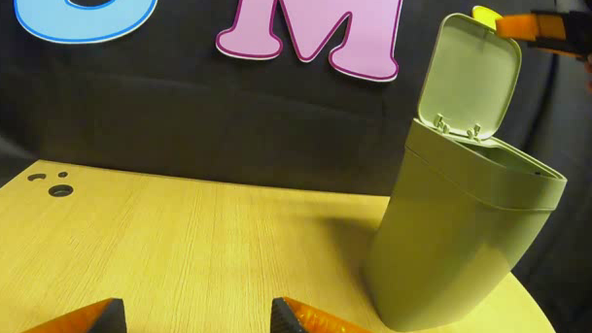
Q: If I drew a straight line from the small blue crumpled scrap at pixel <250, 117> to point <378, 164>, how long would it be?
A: no small blue crumpled scrap in view
Q: which one closer to camera, point <266, 296> or point <433, 6>?
A: point <266, 296>
Q: Locate the garbage bin and estimate the distance from the camera (cm).
A: <452, 246>, 30.7cm
Q: Find a desk and give the pixel.
A: <177, 246>
Q: Looking at this photo, what's the depth of point <332, 108>?
A: 59.9cm
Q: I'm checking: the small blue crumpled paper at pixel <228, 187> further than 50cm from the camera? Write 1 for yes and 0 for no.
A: not in this picture
